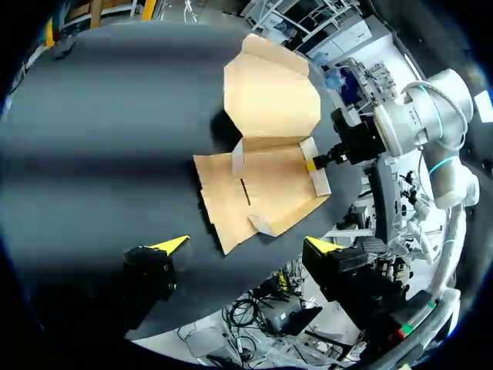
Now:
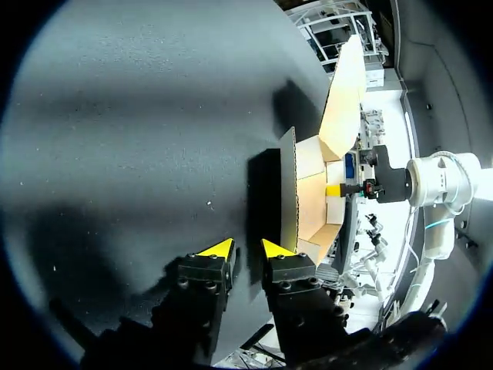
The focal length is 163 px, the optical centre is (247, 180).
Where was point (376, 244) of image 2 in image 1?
[414, 203]
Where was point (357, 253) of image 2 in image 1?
[405, 216]
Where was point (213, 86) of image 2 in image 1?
[164, 145]
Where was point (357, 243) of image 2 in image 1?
[403, 205]
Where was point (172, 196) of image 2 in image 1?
[158, 203]
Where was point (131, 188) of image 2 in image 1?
[141, 204]
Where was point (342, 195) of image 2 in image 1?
[318, 167]
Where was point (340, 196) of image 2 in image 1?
[316, 169]
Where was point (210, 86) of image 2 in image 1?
[162, 146]
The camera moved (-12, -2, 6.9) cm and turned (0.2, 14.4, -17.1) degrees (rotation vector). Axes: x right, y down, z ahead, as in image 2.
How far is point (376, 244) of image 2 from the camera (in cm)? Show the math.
Same point in image 1: (414, 203)
Lens distortion: too large to triangulate
Depth by eye ~ 104.1 cm
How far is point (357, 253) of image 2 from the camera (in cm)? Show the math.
Same point in image 1: (405, 216)
Lens distortion: too large to triangulate
Depth by eye ~ 316.3 cm
